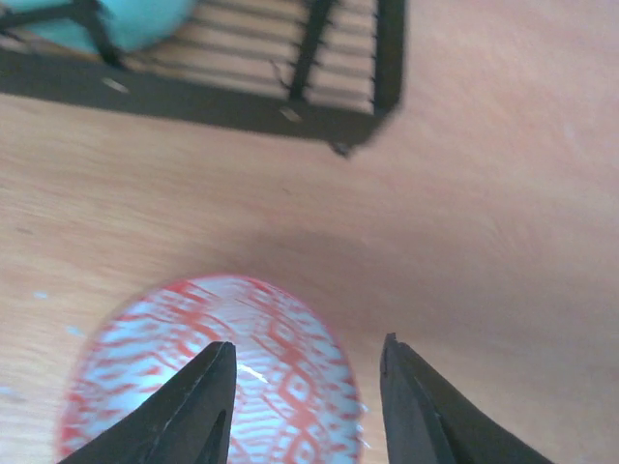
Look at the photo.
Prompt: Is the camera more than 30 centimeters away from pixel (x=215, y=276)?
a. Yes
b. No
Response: b.

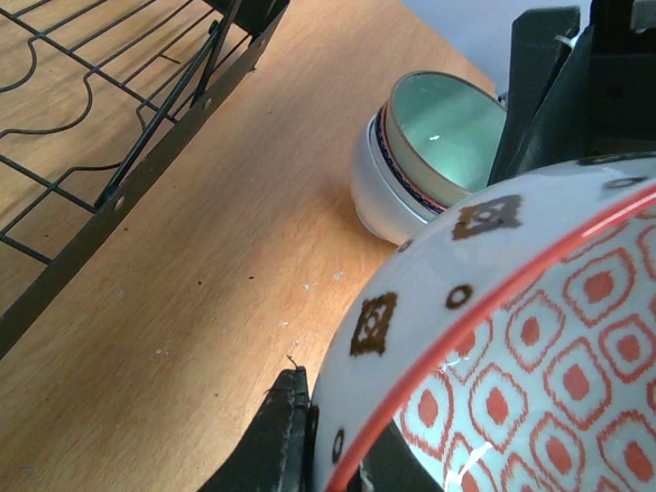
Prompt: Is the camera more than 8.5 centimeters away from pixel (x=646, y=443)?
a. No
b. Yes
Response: b.

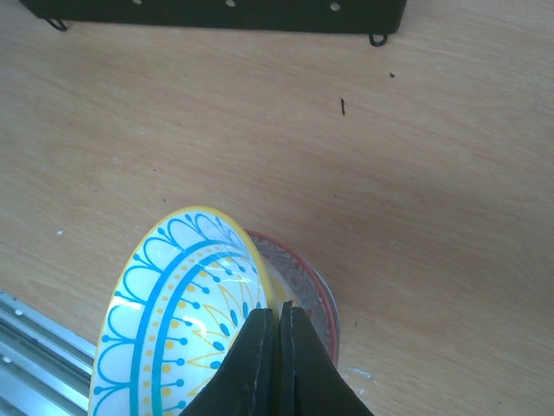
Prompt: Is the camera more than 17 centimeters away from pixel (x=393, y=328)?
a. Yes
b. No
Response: a.

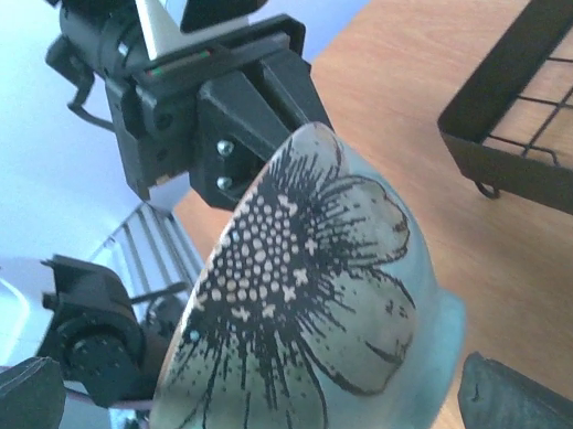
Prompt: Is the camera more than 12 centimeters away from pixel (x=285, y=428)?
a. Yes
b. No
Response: b.

